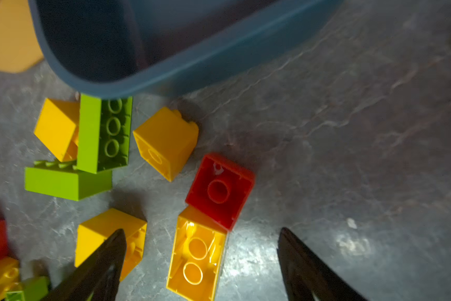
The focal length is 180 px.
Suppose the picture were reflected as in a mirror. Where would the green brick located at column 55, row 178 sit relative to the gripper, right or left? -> right
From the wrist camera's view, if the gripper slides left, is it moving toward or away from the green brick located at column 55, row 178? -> toward
